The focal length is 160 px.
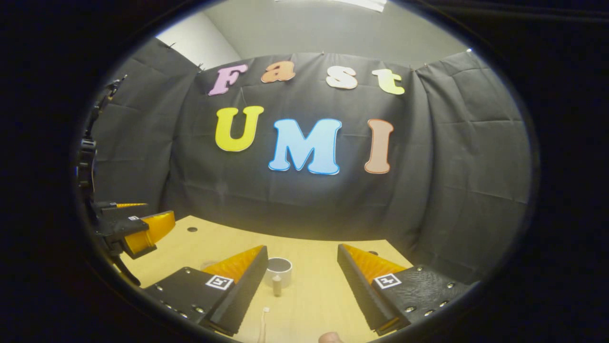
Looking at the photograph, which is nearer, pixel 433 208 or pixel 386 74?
pixel 433 208

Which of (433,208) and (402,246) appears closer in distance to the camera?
(433,208)

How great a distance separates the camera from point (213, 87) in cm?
79.5

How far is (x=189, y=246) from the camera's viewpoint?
0.403m

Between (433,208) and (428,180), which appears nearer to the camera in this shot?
(433,208)

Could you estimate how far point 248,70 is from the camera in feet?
2.719

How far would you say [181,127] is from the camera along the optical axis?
776 millimetres

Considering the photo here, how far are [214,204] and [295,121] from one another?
2.320ft

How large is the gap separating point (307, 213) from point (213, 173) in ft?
1.941

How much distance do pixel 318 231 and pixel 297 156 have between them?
45.0cm

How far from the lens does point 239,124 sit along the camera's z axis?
0.802 metres

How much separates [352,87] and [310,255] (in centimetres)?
103.9

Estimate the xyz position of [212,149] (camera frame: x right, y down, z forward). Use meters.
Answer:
(-0.555, -0.179, 0.784)

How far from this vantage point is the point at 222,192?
0.778 meters

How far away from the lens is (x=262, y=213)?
76.0cm

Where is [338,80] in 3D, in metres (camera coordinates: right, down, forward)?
(0.213, -0.686, 0.785)

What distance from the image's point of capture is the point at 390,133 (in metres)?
0.720

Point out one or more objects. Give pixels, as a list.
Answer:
- small white cup (279, 269)
- thin white toothbrush (264, 320)
